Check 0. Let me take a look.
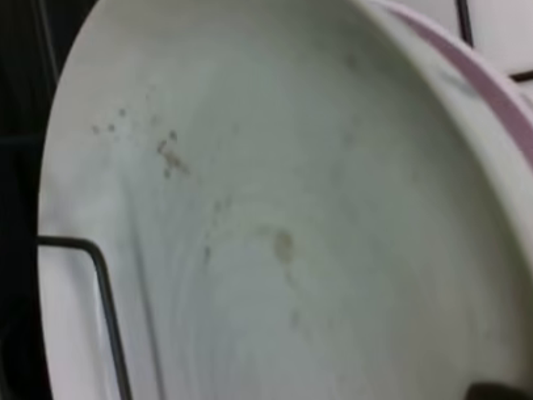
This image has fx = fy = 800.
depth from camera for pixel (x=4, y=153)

That's 12 in.

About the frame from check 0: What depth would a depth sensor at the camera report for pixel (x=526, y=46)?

13 in from the camera.

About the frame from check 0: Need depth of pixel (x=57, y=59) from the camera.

12 in.

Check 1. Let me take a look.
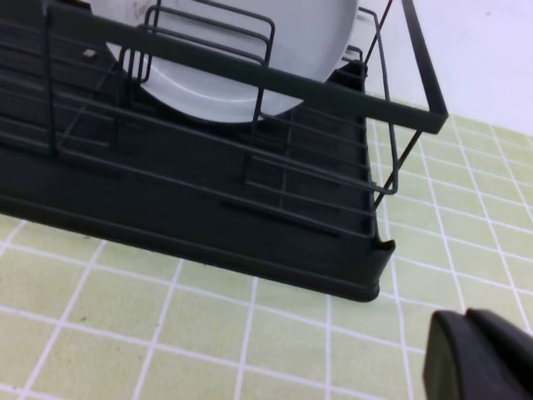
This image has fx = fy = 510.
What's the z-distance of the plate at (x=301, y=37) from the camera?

The plate at (x=301, y=37) sits about 16 in away.

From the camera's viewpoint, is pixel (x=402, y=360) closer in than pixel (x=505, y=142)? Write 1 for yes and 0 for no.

1

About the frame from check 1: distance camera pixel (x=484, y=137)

Close to 22 in.

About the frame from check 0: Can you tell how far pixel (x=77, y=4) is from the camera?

Around 13 in.

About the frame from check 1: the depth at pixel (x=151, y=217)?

That's 13 in.

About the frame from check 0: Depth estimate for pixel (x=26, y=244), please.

Around 12 in.

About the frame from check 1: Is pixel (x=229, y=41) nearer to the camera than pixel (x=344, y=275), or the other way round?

pixel (x=344, y=275)

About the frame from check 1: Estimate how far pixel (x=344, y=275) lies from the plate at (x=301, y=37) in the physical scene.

About 8 in apart.

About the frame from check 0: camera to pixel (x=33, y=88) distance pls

Roughly 12 in from the viewpoint.

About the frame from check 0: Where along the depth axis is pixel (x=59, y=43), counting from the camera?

Estimated at 12 in.

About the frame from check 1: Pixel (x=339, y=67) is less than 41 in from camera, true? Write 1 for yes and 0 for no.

1

